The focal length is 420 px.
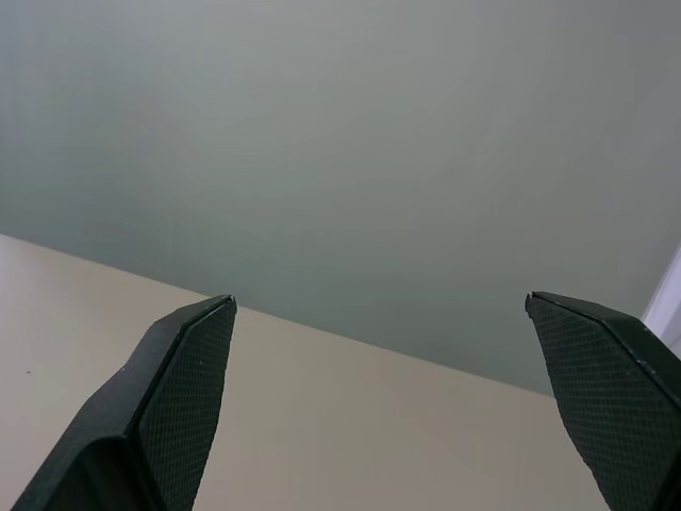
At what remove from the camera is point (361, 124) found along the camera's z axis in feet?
1.93

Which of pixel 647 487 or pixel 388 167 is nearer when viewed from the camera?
pixel 647 487

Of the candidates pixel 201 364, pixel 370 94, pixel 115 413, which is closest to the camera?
pixel 115 413

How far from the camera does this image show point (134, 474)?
60 mm

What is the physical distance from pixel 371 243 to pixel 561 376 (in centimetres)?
54.9

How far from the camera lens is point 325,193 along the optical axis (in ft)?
2.08

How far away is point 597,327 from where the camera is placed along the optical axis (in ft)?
0.25

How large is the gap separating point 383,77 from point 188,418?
55.6 cm

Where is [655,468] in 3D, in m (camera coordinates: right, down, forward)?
(0.049, 0.033, 0.064)

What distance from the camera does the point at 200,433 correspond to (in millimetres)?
80

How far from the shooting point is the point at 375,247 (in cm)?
63.8

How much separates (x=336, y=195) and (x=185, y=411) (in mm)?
570

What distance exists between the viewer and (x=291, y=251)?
678 mm

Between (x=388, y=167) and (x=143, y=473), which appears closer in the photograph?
(x=143, y=473)

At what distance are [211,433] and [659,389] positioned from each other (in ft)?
0.26

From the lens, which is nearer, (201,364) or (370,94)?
(201,364)

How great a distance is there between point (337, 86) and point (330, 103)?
0.98 inches

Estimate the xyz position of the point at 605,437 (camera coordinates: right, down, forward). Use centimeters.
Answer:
(4.8, 3.2, 7.4)

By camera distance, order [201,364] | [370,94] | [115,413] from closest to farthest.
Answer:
[115,413]
[201,364]
[370,94]

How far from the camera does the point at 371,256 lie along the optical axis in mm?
642

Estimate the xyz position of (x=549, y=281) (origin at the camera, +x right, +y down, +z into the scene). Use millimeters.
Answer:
(300, 35, 584)

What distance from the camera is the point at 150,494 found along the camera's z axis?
0.06 meters

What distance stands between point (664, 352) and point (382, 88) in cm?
54.6
